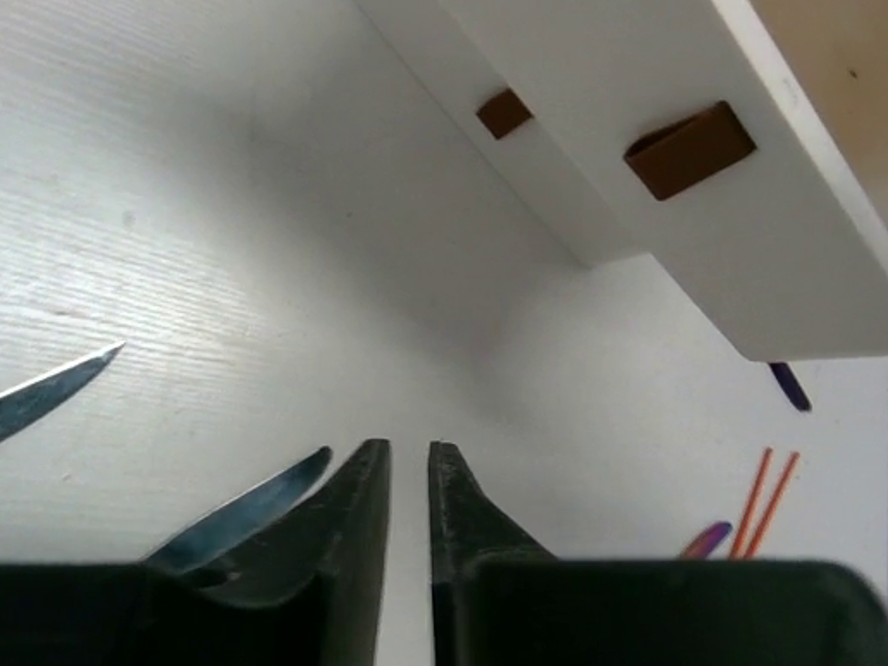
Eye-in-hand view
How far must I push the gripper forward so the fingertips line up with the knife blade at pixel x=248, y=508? 0.076 meters
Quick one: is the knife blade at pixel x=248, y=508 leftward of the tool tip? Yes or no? yes
